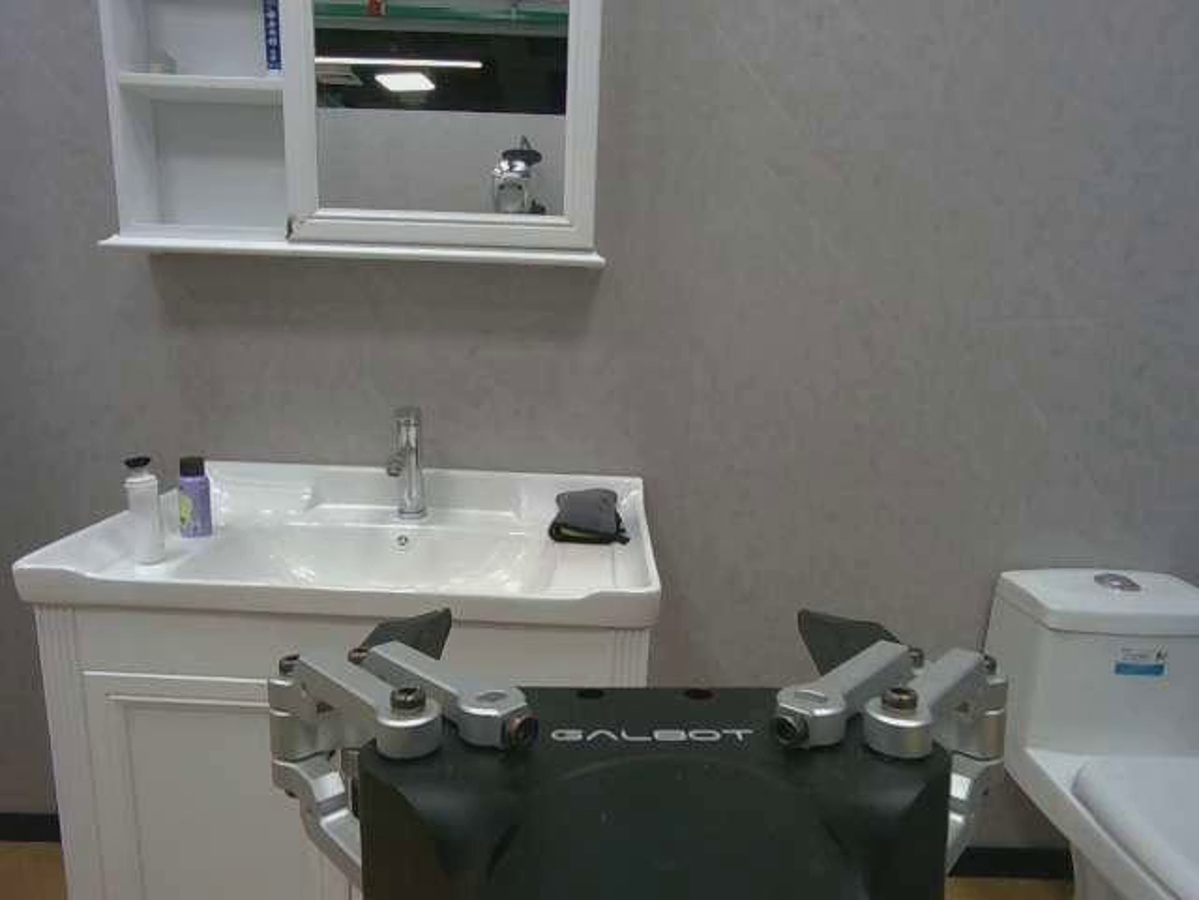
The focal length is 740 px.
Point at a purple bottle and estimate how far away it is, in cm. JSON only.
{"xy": [193, 482], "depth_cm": 109.9}
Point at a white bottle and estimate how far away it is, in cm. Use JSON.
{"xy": [139, 486], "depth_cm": 98.4}
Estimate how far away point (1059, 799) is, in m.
1.13
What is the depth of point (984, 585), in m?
1.35
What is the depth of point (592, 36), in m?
1.07
